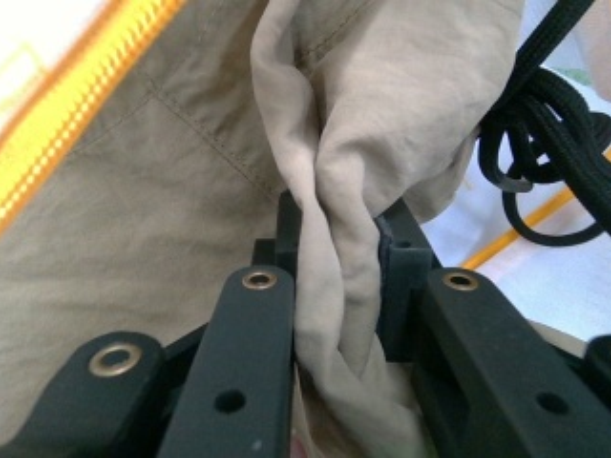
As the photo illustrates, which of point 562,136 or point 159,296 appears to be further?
point 159,296

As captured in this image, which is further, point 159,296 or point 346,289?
point 159,296

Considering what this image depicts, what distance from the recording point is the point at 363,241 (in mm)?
87

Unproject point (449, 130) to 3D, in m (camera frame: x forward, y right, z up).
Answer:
(0.092, 0.032, 0.022)

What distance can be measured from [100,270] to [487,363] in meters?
0.13

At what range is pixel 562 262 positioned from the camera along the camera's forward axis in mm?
209

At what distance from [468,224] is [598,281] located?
7.5 cm

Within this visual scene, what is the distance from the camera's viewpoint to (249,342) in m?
0.06

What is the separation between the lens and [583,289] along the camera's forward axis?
0.673 feet

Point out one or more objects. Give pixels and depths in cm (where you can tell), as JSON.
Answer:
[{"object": "yellow zipper", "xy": [27, 144]}, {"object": "garment", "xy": [142, 191], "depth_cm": 14.5}]

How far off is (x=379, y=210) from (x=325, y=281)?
25 millimetres

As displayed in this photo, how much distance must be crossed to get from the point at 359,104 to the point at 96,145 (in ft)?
0.32

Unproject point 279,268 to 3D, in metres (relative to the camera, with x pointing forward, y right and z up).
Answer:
(0.086, -0.005, -0.008)

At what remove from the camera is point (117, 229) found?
0.14 m

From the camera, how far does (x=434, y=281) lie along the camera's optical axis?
3.04 inches

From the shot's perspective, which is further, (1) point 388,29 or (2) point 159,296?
(2) point 159,296

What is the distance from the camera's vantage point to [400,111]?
0.09 meters

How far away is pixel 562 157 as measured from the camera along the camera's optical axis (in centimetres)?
10.3
